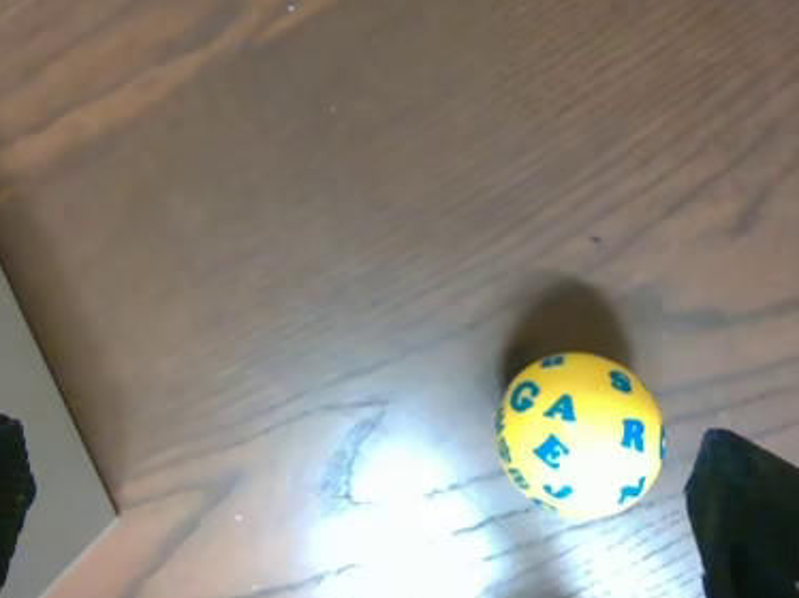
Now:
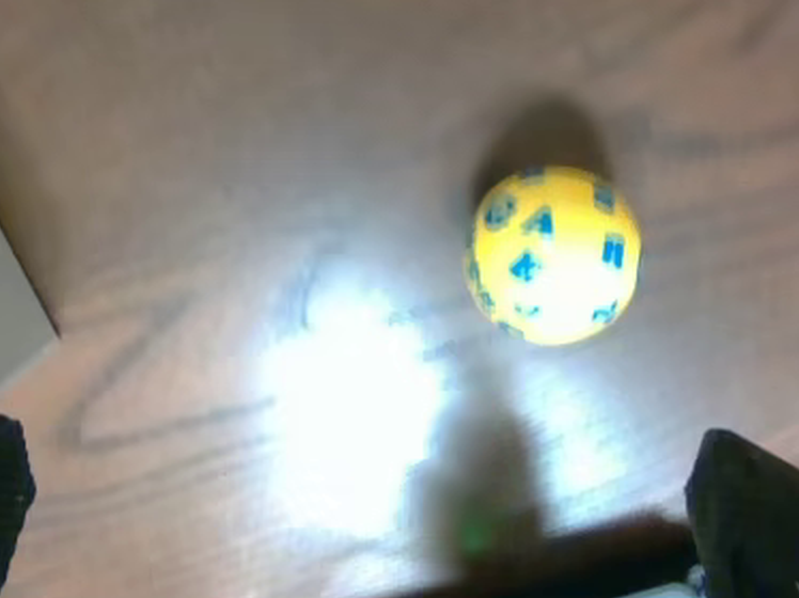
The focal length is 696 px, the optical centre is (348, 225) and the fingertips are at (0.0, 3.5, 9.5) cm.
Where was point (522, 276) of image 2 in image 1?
[549, 459]
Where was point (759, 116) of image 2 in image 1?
[762, 292]
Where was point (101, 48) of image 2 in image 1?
[163, 247]
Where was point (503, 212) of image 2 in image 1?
[528, 398]
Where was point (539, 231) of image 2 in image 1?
[562, 418]
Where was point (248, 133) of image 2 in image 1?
[292, 320]
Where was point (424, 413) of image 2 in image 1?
[469, 588]
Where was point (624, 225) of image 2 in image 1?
[642, 406]
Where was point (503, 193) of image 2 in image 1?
[526, 380]
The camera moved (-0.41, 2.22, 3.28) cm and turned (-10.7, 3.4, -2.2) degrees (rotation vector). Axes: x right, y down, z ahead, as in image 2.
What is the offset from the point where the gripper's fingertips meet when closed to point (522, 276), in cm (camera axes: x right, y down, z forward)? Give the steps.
Same point in image 1: (549, 459)
Lens distortion: small
Without the rotation = (549, 459) rotated by (10.7, -3.4, 2.2) degrees = (491, 325)
Disparity in y = 325 - 276 = 49 px
Pixels from centre = 325 - 225 = 100 px
Depth = (focal length · move down - pixels from centre · move ahead) / disparity = (696 · 2.22 - 100 · 3.28) / 49 = (1545.12 - 328) / 49 = 1217.12 / 49 = 24.8 cm
Right of the camera = (x - centre x) · depth / focal length = (522 - 348) · 24.8 / 696 = 6.2 cm
Down from the camera = (y - centre y) · depth / focal length = (276 - 225) · 24.8 / 696 = 1.8 cm
From the fingertips = (right, down, depth) - fingertips = (6.2, 1.8, 24.8) - (0.0, 3.5, 9.5) = (6.2, -1.7, 15.3) cm
Would the fingertips close on that exact spot? no
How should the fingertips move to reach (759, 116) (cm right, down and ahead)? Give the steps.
Same point in image 1: (762, 292)
Lens distortion: small
Without the rotation = (762, 292) rotated by (10.7, -3.4, 2.2) degrees = (707, 176)
Disparity in y = 176 - 116 = 60 px
Pixels from centre = 176 - 225 = -49 px
Depth = (focal length · move down - pixels from centre · move ahead) / disparity = (696 · 2.22 - (-49) · 3.28) / 60 = (1545.12 - (-160.72)) / 60 = 1705.84 / 60 = 28.4 cm
Right of the camera ≈ 16.9 cm
Down from the camera ≈ -4.5 cm
From the fingertips = (right, down, depth) - fingertips = (16.9, -4.5, 28.4) - (0.0, 3.5, 9.5) = (16.9, -8.0, 18.9) cm
Would the fingertips close on that exact spot? no
